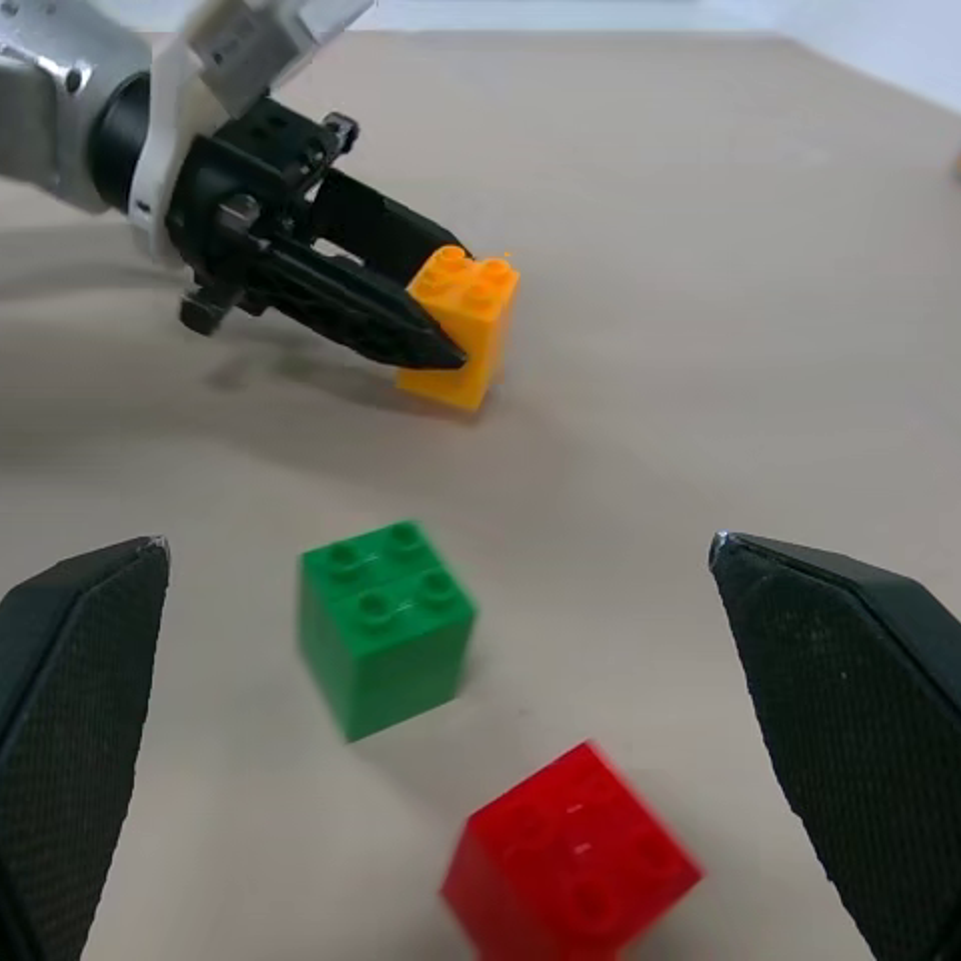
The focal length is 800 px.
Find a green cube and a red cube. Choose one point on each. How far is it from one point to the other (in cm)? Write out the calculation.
Green cube: pixel (381, 623), depth ≈ 16.2 cm
Red cube: pixel (573, 855), depth ≈ 13.0 cm
Gap in the image plane ≈ 4.5 cm
Depth gap = 16.2 - 13.0 = 3.2 cm
Total distance = sqrt(gap in the image plane^2 + depth gap^2) = sqrt(4.5^2 + 3.2^2) = 5.5 cm
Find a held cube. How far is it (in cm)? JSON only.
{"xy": [457, 325], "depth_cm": 25.7}
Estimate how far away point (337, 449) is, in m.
0.25
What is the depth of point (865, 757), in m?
0.07
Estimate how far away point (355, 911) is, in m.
0.15
